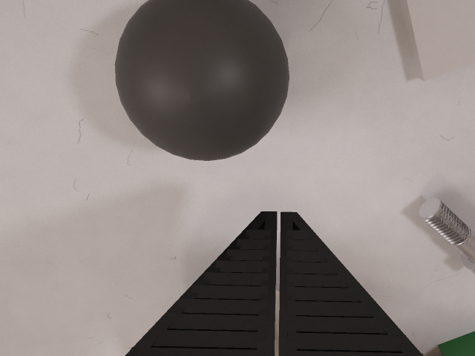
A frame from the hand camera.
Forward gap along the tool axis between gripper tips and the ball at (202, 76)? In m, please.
0.016 metres

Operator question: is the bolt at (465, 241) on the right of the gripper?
Yes

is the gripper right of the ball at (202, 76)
Yes

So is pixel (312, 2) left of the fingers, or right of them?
Right

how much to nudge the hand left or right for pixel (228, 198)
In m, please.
Left by 0.024 metres

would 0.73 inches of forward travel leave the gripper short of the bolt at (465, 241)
Yes

